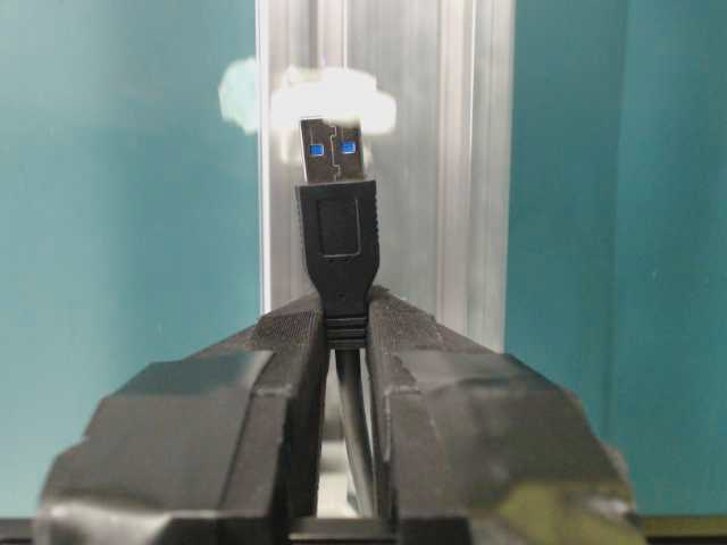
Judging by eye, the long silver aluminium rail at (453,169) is 18.5 centimetres from the camera.
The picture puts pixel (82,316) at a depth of 19.2 centimetres.
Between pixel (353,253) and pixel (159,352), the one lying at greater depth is pixel (159,352).
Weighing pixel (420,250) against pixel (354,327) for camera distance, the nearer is pixel (354,327).
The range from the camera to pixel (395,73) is 18.0 centimetres.
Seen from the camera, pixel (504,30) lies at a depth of 18.5 centimetres.
